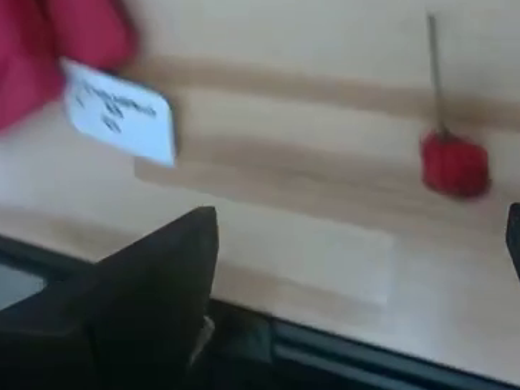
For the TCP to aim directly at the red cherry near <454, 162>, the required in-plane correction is 1 inch to the right and 0 inches up.
